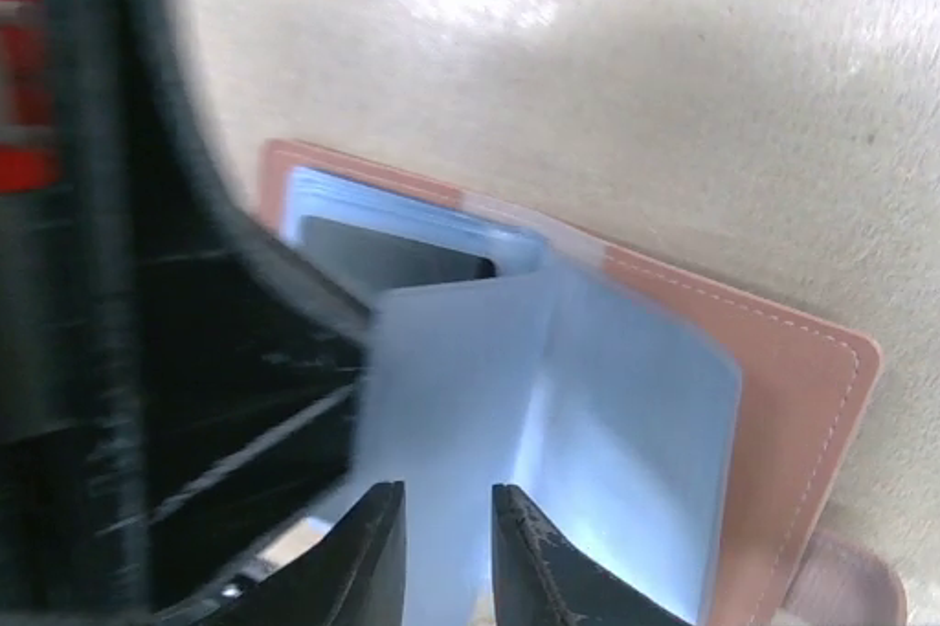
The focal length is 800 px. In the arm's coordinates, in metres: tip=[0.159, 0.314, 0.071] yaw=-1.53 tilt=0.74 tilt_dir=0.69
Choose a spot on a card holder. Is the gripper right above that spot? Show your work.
Card holder: pixel (784, 415)
Spot straight below the gripper: (554, 431)
Error right in the image ≈ 0.050 m
Error up in the image ≈ 0.009 m
Image right, in the arm's axes = (cos(yaw), sin(yaw)) = (cos(-1.53), sin(-1.53)) = (0.041, -0.999)
Image up, in the arm's axes = (-sin(yaw), cos(yaw)) = (0.999, 0.041)
Move = error right · image right + error up · image up = 0.050 · (0.041, -0.999) + 0.009 · (0.999, 0.041) = (0.011, -0.050) m
Goal = tip + move = (0.159, 0.314) + (0.011, -0.050) = (0.170, 0.264) m
Distance to move = √(0.011² + (-0.050)²) = 0.051 m
Lined up (within 0.02 m)? 0.051 ≥ 0.02, so no
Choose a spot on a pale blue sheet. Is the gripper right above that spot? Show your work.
Pale blue sheet: pixel (489, 402)
Spot straight below the gripper: (554, 431)
Error right in the image ≈ -0.010 m
Error up in the image ≈ 0.010 m
Image right, in the arm's axes = (cos(yaw), sin(yaw)) = (cos(-1.53), sin(-1.53)) = (0.041, -0.999)
Image up, in the arm's axes = (-sin(yaw), cos(yaw)) = (0.999, 0.041)
Move = error right · image right + error up · image up = -0.010 · (0.041, -0.999) + 0.010 · (0.999, 0.041) = (0.010, 0.010) m
Goal = tip + move = (0.159, 0.314) + (0.010, 0.010) = (0.169, 0.324) m
Distance to move = √(0.010² + 0.010²) = 0.014 m
Lined up (within 0.02 m)? 0.014 < 0.02, so yes
